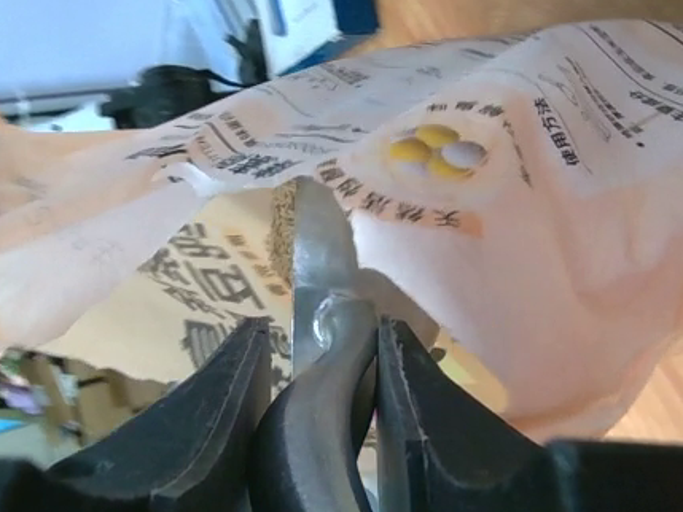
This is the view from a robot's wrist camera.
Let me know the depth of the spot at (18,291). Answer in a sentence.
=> The spot at (18,291) lies at roughly 16.8 cm from the camera.
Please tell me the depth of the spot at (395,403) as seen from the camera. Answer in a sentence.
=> Relative to the camera, the spot at (395,403) sits at a depth of 9.4 cm.
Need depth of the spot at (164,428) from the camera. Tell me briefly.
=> The spot at (164,428) sits 8.4 cm from the camera.
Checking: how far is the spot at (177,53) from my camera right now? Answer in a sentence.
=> The camera is separated from the spot at (177,53) by 81.1 cm.
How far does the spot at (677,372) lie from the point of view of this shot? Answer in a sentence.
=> The distance from the camera to the spot at (677,372) comes out to 31.5 cm.
